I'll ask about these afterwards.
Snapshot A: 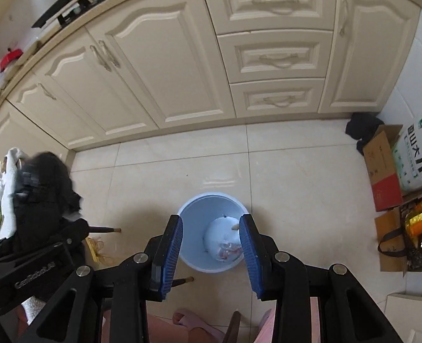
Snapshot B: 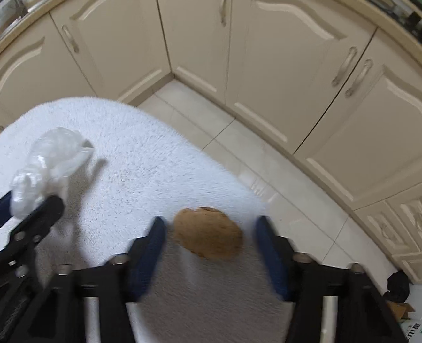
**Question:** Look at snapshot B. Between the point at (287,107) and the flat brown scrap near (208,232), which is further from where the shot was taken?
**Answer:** The point at (287,107).

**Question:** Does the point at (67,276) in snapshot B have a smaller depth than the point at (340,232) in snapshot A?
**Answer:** Yes.

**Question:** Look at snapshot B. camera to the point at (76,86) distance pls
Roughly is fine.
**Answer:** Roughly 60cm.

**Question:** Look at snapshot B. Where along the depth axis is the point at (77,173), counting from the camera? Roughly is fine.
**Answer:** Roughly 13cm.

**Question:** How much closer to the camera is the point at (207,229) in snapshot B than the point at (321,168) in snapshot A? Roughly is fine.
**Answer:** 67cm.

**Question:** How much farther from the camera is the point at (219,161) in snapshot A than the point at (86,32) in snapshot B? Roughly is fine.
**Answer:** 44cm.

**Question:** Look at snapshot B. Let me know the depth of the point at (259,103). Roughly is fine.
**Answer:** Roughly 72cm.

